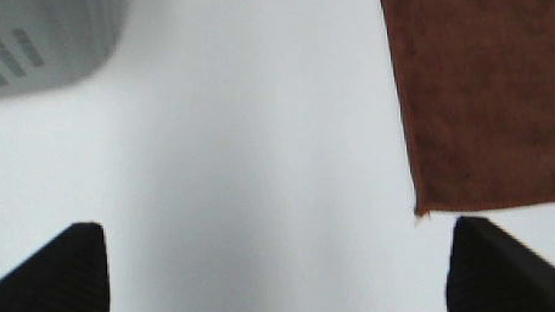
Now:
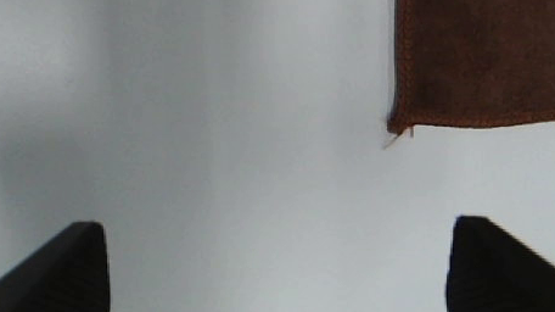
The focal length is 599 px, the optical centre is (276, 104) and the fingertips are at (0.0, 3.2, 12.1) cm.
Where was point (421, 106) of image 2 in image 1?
[431, 200]
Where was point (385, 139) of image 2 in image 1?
[413, 221]
